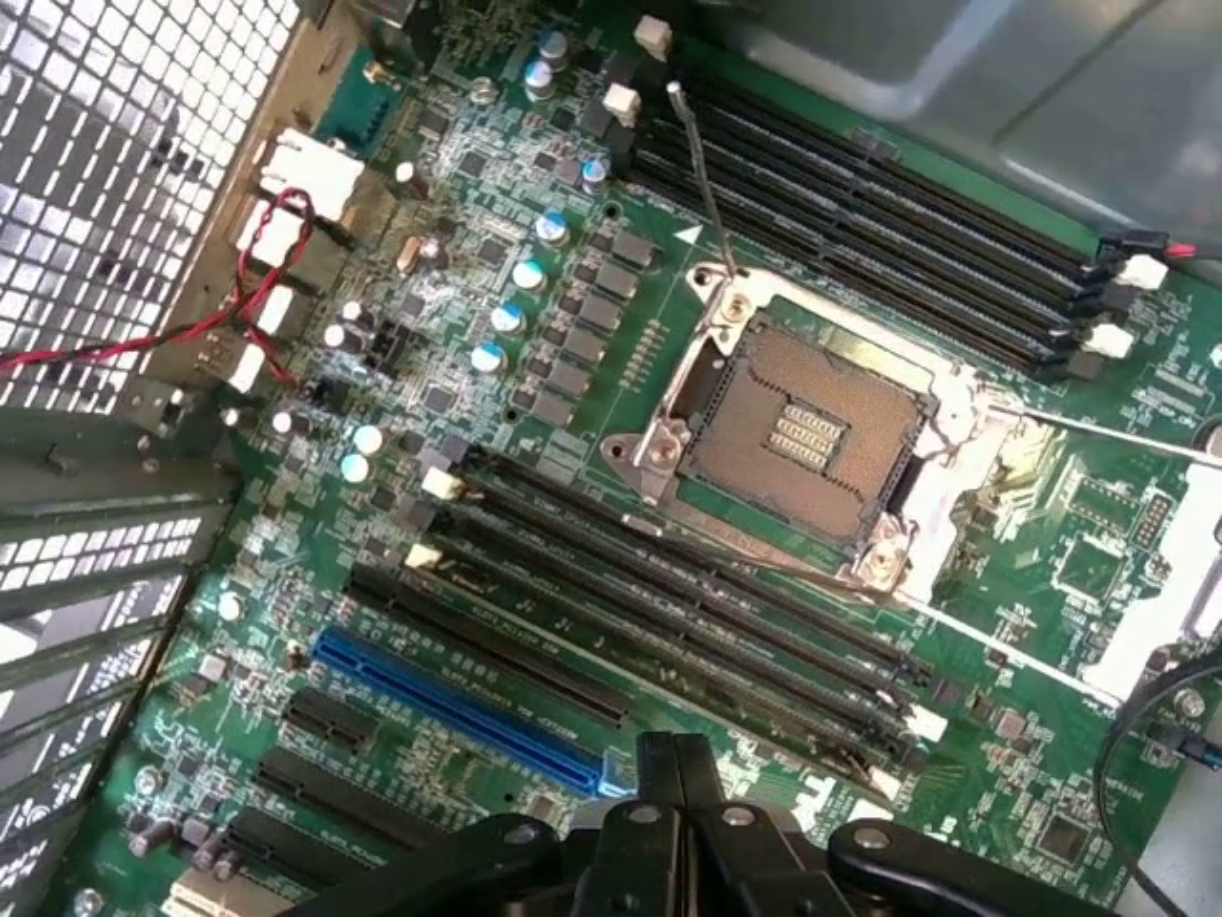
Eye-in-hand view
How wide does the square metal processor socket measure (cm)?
5.9
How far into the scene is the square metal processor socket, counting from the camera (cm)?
22.0
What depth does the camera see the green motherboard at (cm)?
21.9
